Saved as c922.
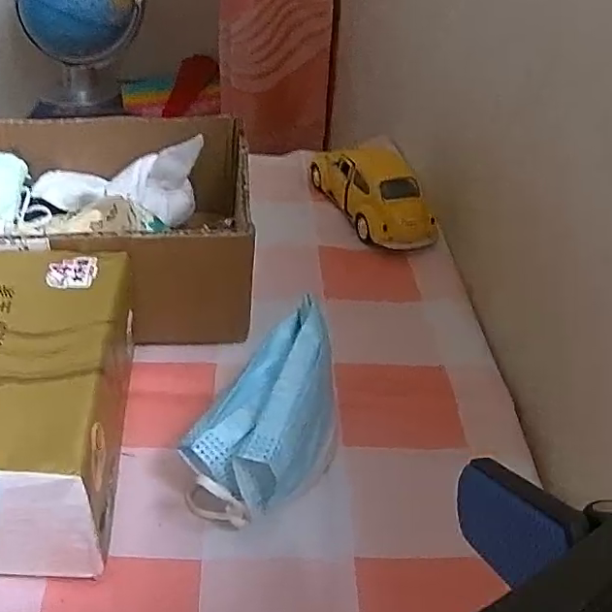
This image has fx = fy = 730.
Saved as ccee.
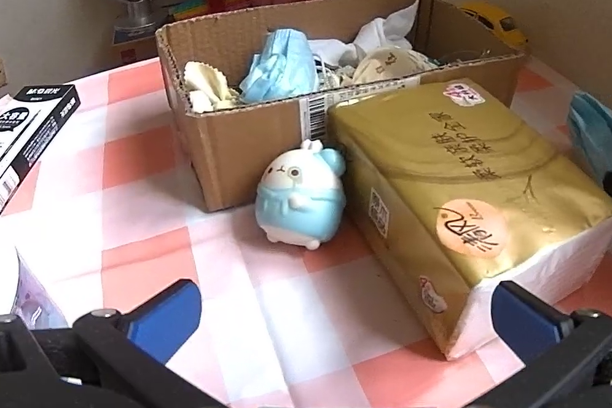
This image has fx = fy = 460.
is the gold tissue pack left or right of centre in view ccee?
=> right
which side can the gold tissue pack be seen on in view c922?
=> left
